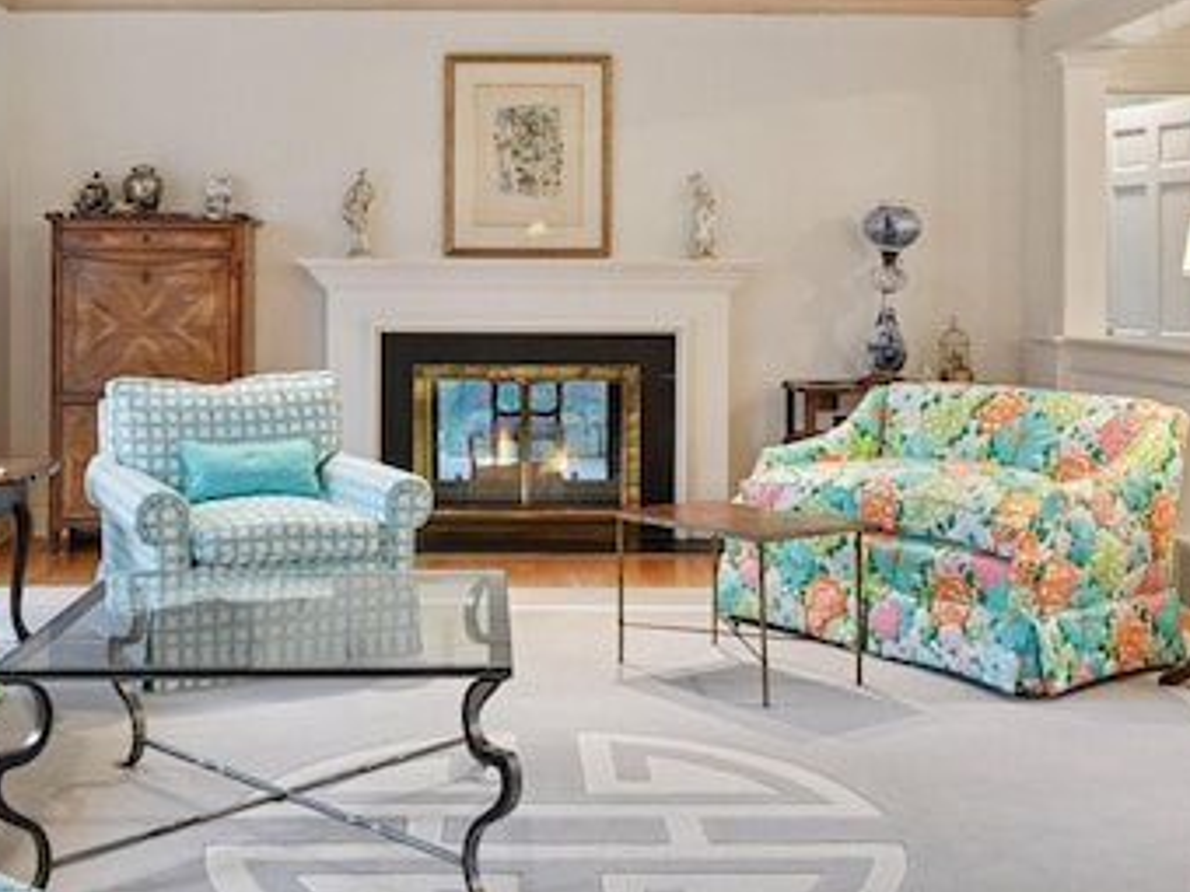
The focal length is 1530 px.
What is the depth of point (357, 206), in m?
6.957
